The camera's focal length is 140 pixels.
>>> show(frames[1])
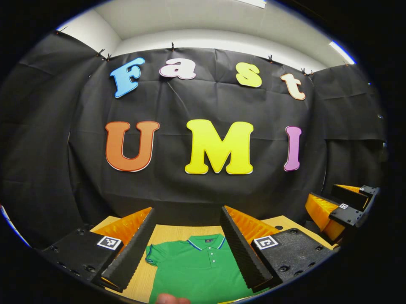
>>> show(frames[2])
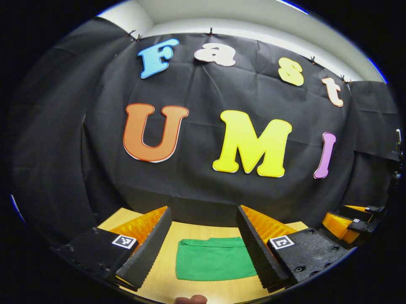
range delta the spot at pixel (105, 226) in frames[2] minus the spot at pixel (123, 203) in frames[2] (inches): -7.4
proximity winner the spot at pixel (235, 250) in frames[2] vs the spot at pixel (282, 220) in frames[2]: spot at pixel (235, 250) in frames[2]
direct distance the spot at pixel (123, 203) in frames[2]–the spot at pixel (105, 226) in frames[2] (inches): 7.8
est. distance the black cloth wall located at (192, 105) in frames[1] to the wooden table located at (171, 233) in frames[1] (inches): 28.9
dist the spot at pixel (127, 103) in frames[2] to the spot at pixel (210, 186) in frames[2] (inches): 23.9
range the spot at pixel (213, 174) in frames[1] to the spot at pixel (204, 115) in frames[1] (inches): 13.3
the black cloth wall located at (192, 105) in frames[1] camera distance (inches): 26.1
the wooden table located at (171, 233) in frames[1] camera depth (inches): 20.2
